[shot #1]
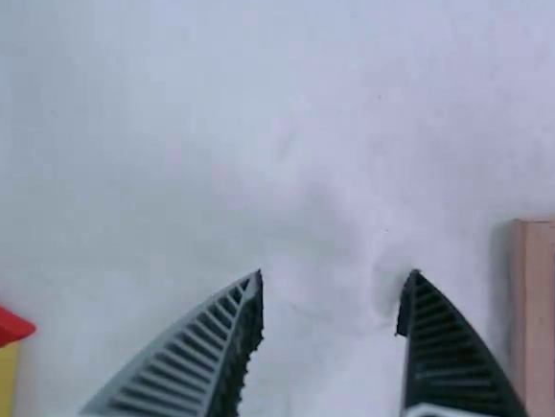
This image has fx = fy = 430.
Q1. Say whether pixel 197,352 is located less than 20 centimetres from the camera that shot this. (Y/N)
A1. Y

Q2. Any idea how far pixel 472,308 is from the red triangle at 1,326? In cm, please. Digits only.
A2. 15.4

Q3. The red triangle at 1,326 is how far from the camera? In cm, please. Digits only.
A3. 14.3

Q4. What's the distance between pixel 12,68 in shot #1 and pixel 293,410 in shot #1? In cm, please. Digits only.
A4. 14.7

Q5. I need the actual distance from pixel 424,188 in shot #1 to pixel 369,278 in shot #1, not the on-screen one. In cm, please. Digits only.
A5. 3.4

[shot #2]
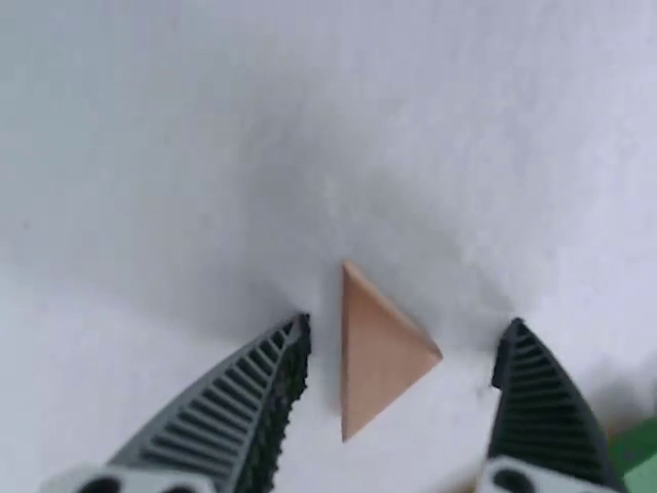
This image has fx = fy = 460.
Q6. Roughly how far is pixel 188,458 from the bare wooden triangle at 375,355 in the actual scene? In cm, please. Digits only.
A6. 5.5

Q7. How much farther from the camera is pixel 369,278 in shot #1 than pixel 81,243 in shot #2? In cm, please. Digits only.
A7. 2.8

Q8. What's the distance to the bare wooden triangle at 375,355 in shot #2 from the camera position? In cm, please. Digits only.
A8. 12.2

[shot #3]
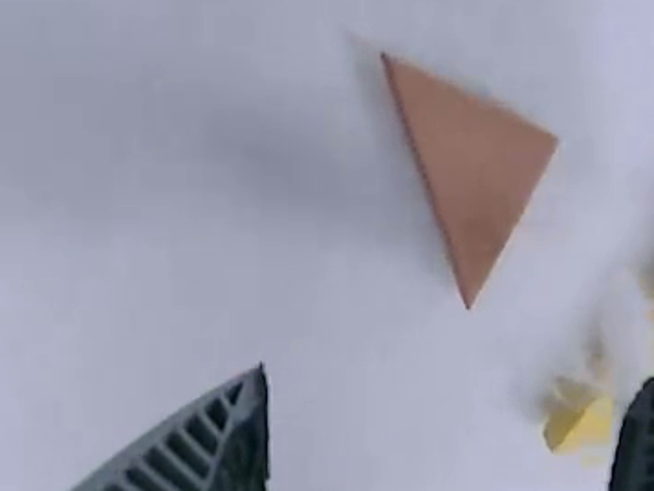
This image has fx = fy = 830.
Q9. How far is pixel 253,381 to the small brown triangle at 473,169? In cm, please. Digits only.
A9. 5.6

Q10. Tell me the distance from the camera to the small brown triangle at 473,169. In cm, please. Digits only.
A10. 14.5

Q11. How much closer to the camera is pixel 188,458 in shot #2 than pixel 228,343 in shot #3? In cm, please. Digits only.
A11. 7.7

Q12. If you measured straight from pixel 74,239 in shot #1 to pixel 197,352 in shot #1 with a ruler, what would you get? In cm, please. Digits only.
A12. 7.5

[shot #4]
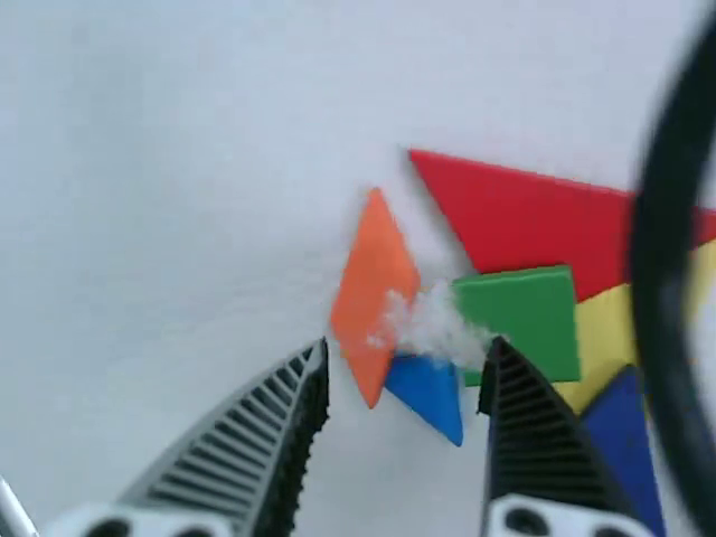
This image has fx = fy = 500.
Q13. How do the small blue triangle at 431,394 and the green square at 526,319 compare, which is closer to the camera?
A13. green square

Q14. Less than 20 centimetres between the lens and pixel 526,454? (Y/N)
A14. Y

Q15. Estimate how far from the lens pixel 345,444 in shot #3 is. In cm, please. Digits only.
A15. 16.6

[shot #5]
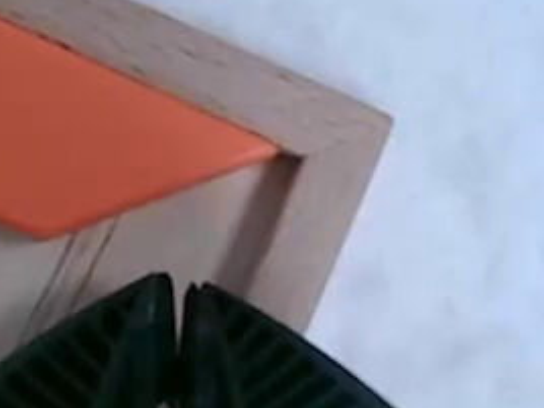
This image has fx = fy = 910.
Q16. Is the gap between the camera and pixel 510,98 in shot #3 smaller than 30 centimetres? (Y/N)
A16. Y

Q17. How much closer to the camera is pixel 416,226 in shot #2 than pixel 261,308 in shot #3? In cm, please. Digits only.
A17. 4.1

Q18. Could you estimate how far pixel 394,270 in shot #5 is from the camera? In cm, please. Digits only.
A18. 13.3

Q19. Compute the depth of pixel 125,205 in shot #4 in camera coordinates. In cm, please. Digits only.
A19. 20.6

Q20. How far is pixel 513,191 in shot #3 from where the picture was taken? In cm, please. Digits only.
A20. 14.8

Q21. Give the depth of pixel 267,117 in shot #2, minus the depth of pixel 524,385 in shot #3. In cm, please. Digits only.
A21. -5.7

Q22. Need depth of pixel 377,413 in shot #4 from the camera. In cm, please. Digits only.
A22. 19.9

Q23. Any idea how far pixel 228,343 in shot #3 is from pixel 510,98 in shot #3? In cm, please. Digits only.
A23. 7.0

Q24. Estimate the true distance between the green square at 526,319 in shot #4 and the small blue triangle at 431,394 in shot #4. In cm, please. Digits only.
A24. 4.6

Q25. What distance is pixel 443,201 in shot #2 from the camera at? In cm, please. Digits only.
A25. 11.4

